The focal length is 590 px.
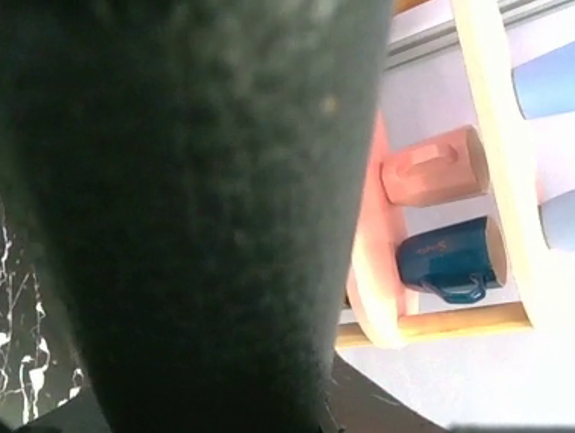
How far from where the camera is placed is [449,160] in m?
0.669

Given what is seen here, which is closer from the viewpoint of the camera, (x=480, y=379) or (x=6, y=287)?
(x=6, y=287)

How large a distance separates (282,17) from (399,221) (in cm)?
73.6

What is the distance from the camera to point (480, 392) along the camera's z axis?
2.536ft

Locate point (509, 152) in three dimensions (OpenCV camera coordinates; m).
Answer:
(0.209, -0.060, 0.577)

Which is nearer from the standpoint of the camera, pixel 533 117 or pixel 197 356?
pixel 197 356

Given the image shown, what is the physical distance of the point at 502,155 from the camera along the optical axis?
55.4 centimetres

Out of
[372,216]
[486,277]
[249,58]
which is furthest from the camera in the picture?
[372,216]

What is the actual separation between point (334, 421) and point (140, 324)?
0.038 metres

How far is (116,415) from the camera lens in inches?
2.51

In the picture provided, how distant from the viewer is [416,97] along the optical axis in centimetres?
89.2

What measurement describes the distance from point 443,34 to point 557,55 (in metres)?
0.228

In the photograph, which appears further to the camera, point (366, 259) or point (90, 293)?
point (366, 259)

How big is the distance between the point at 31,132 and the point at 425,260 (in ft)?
2.254

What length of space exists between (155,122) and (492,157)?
0.556 metres

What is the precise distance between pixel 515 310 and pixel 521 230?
113 mm

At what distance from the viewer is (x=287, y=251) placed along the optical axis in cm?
4.9

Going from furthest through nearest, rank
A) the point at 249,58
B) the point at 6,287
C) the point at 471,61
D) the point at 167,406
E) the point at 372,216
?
the point at 372,216 > the point at 471,61 > the point at 6,287 > the point at 167,406 > the point at 249,58

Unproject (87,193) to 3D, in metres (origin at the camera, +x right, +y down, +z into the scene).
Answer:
(-0.015, -0.002, 0.043)

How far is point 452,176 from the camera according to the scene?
67.3 centimetres

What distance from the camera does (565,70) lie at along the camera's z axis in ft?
2.134

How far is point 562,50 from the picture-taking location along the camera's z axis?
655 millimetres

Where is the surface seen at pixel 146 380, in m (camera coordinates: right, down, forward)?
(-0.014, 0.016, 0.056)
